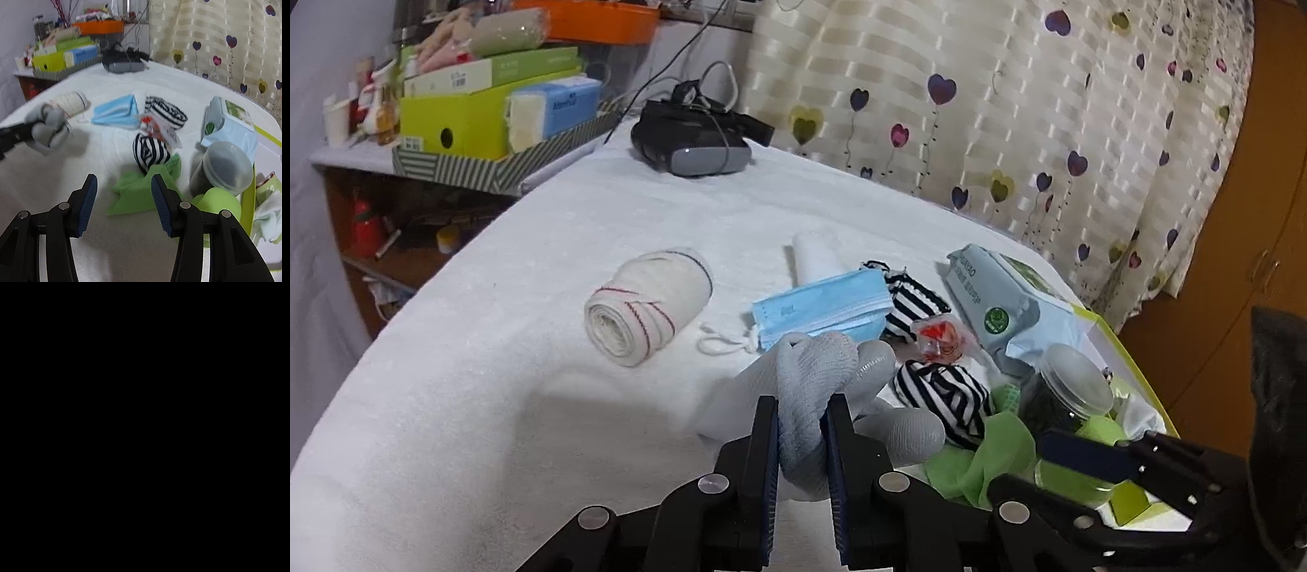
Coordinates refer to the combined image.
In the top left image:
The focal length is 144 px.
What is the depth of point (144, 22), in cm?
59.6
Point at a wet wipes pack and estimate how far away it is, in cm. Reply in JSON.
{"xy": [231, 125], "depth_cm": 15.9}
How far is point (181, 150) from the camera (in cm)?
21.3
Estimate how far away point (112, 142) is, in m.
0.226
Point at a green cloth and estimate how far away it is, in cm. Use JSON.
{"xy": [135, 192], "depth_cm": 14.6}
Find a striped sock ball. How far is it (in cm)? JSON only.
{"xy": [150, 153], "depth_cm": 17.6}
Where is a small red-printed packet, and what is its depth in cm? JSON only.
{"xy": [156, 127], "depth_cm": 17.7}
